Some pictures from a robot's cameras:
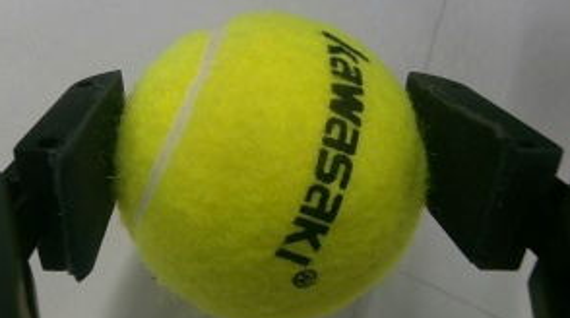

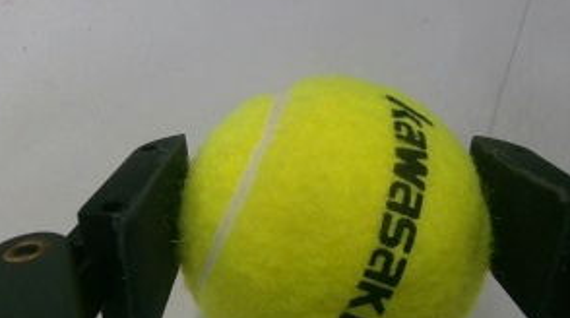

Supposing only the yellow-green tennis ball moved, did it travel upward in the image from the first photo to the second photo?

no

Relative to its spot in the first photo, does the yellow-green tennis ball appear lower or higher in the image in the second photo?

lower

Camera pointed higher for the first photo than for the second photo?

no

